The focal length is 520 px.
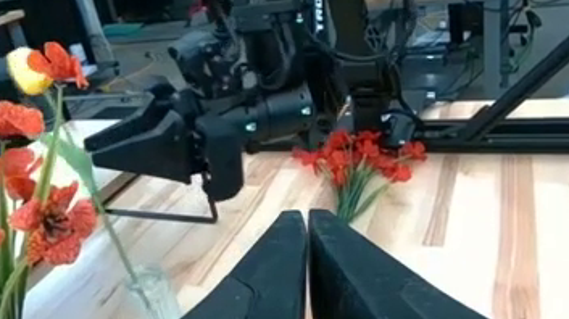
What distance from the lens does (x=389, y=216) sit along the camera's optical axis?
2.061 feet

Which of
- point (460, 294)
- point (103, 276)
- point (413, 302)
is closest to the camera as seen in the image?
point (413, 302)

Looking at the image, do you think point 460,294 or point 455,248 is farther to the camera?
point 455,248

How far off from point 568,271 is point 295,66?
319mm

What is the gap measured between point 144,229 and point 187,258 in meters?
0.110

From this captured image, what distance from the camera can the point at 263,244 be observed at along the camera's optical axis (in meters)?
0.088

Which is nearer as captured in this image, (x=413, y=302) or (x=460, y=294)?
(x=413, y=302)

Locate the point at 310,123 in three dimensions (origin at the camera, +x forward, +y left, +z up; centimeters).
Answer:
(50.4, -2.4, 3.5)

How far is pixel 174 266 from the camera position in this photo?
61.4cm

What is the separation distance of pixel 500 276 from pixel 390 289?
48.7 cm

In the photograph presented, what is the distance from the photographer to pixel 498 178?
2.175 ft

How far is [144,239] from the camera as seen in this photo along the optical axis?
676 millimetres

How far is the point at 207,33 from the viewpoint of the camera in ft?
1.461

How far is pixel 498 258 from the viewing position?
1.748 feet

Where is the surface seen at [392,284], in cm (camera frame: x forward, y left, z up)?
(7.3, -1.5, -1.7)

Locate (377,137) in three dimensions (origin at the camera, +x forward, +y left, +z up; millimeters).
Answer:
(748, -132, 31)

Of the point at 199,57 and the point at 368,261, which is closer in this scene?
the point at 368,261

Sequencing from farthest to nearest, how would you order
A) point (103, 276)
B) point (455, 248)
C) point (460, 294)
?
point (103, 276), point (455, 248), point (460, 294)

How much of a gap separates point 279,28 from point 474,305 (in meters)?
0.306

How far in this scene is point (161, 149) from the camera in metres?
0.422

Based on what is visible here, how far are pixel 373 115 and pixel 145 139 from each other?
16.21 inches

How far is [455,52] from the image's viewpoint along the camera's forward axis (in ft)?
9.651

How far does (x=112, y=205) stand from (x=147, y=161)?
386mm
